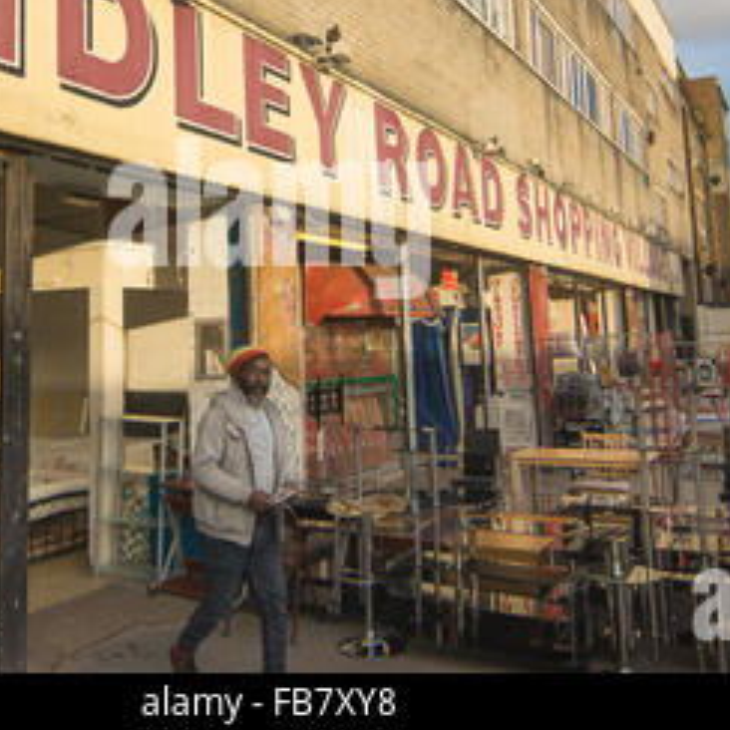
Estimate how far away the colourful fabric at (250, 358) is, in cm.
489.1
